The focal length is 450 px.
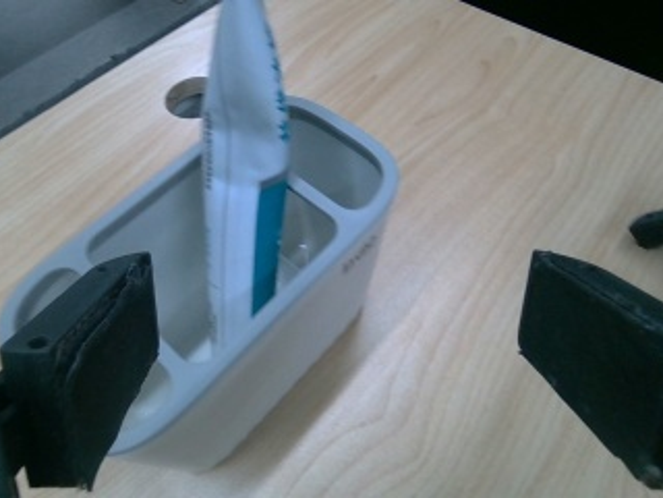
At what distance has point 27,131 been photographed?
0.334 m

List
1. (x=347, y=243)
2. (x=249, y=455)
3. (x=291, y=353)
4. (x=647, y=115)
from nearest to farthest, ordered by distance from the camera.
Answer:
(x=347, y=243), (x=291, y=353), (x=249, y=455), (x=647, y=115)

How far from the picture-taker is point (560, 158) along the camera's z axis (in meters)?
0.333

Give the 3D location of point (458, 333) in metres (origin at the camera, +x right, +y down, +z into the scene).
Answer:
(0.072, 0.048, 0.263)

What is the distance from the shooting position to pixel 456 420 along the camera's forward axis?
0.239 m

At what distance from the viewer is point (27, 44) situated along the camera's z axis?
1.313m

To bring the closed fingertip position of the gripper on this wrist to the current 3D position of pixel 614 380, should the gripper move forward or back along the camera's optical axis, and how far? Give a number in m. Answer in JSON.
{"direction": "back", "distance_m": 0.038}

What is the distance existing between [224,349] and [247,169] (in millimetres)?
63

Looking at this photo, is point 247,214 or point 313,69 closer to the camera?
point 247,214

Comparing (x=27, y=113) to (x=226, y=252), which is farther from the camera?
(x=27, y=113)

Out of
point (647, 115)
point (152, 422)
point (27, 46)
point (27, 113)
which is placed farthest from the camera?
point (27, 46)

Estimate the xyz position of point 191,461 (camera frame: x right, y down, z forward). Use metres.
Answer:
(-0.061, 0.093, 0.191)

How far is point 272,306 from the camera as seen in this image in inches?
6.11

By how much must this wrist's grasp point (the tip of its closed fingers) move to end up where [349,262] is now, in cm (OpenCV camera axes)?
(0.7, -0.2, 6.3)

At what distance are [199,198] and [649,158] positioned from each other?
31.7 cm

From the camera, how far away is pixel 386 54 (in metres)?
0.389

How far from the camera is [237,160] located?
0.521ft

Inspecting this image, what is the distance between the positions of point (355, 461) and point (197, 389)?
4.77 inches

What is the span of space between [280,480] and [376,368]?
2.99 inches

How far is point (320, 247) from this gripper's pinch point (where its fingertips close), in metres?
0.069

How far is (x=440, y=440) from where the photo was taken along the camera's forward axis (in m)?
0.234

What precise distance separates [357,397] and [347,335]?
0.115 ft

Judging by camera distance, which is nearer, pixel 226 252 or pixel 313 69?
pixel 226 252

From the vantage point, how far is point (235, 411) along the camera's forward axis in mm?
184

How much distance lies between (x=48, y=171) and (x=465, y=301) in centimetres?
30.4

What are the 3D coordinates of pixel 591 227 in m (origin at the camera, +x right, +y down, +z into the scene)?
(0.166, -0.014, 0.304)

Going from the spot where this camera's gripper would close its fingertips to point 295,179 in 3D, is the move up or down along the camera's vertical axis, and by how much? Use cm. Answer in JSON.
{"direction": "up", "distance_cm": 3.4}
